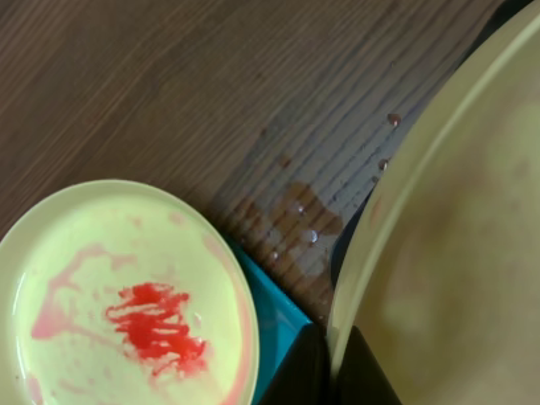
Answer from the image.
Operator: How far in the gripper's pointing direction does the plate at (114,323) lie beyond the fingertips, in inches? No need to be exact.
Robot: 5 inches
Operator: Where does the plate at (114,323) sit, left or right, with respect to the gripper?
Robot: Left
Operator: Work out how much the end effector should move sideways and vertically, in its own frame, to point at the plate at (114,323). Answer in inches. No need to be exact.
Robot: Left 5 inches, down 5 inches
